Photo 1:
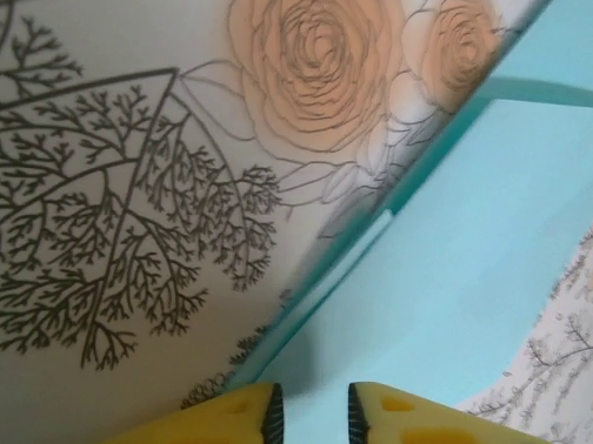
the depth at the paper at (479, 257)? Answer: Maybe 13.2 cm.
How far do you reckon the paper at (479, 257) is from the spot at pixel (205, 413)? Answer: Looks like 9.1 cm.
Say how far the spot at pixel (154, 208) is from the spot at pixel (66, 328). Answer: Around 2.2 cm, point to point.
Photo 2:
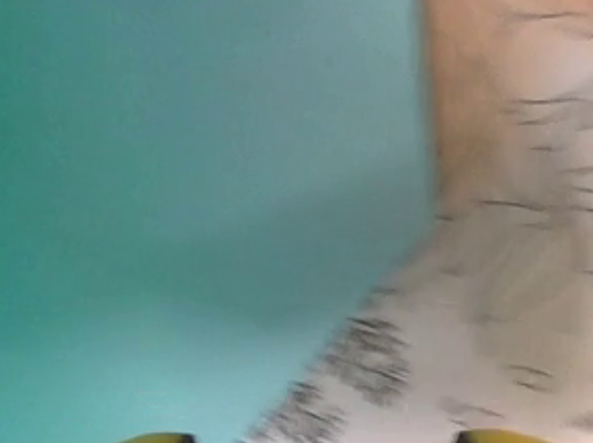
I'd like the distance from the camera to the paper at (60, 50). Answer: Roughly 11.1 cm from the viewpoint.
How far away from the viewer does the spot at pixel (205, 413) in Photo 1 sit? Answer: 7.5 cm, roughly.
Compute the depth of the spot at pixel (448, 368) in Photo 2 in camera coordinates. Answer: The camera is 11.2 cm from the spot at pixel (448, 368) in Photo 2.
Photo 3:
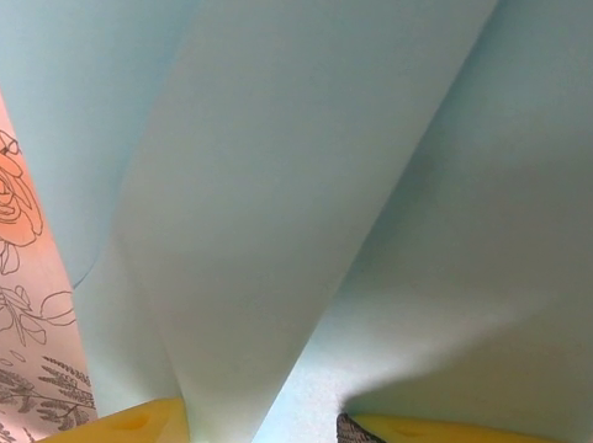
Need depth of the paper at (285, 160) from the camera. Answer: Around 6.2 cm.
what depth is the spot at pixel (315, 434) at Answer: About 9.4 cm.
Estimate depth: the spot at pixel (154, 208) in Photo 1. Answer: 7.3 cm.
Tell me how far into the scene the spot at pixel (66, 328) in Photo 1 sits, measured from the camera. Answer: Estimated at 6.8 cm.
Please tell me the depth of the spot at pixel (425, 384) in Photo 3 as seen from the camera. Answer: Close to 7.6 cm.
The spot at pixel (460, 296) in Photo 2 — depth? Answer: That's 10.8 cm.
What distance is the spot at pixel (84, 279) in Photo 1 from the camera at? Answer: 6.9 cm.
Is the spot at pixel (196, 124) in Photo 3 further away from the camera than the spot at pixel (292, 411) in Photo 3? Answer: No
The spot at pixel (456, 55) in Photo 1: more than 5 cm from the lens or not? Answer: Yes
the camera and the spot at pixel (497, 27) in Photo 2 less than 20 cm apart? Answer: Yes
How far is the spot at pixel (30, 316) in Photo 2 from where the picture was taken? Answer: The spot at pixel (30, 316) in Photo 2 sits about 12.1 cm away.
